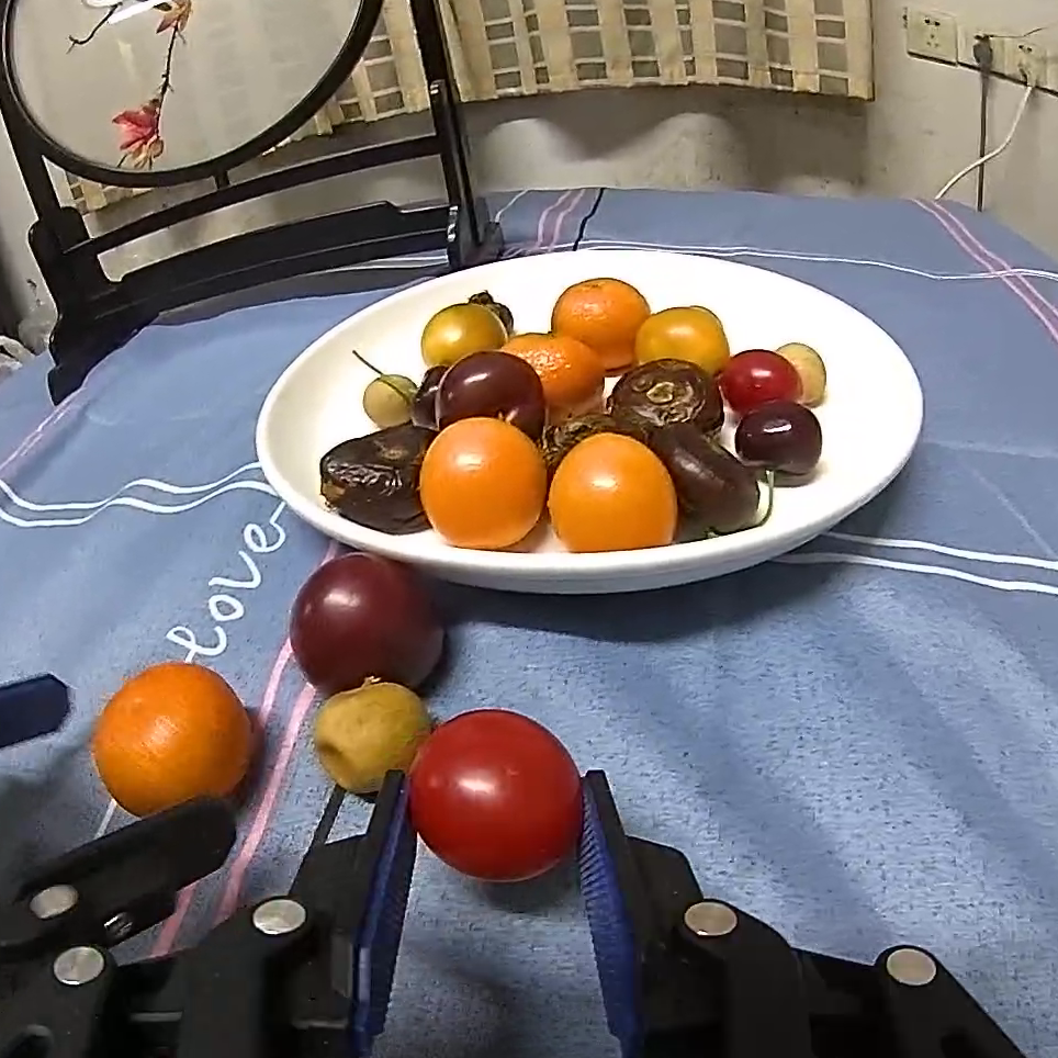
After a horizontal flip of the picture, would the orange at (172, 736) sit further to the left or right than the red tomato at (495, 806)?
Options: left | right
right
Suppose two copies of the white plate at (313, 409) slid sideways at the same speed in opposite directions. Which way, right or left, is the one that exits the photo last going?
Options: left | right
right
